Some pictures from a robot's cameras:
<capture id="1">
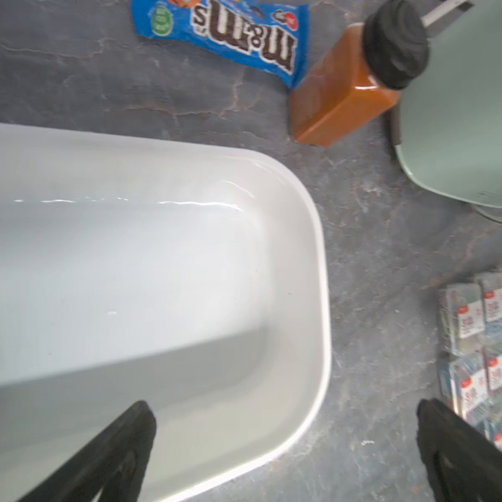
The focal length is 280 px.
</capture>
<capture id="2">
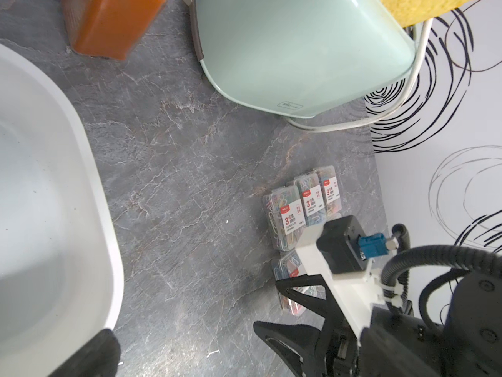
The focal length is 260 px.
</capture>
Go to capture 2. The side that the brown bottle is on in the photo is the left.
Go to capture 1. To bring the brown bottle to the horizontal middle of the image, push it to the left.
